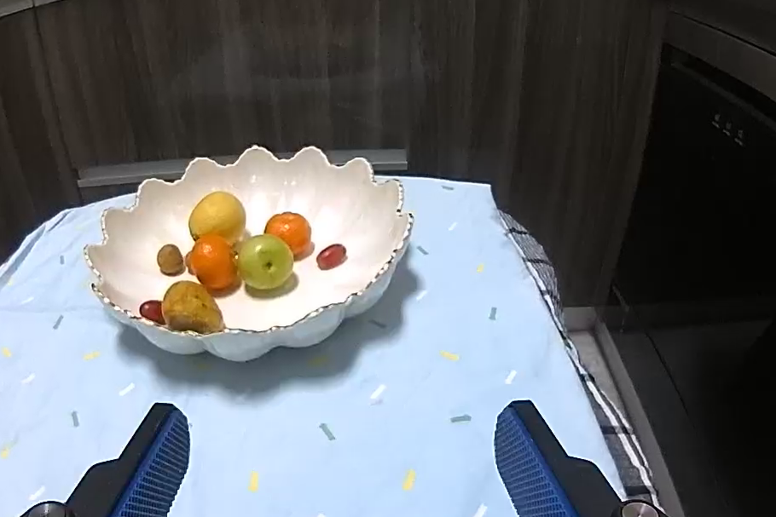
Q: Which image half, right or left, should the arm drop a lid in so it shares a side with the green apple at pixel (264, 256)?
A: left
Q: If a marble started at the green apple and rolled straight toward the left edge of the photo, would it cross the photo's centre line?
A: no
